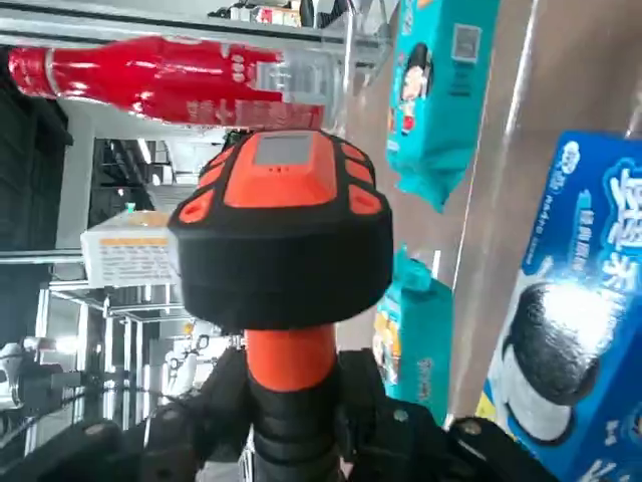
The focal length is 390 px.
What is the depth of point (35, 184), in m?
4.638
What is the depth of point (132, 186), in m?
5.423
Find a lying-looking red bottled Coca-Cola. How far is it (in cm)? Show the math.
Location: (149, 77)
Edges: (171, 121), (177, 37)
Size in the image = sqrt((177 - 171)^2 + (121 - 37)^2) = 84 px
Actual size ≈ 4.9 cm
Distance from the camera = focal length * actual size / size in the image = 390 * 4.9 / 84 = 22.8 cm
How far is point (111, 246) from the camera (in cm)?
24.1
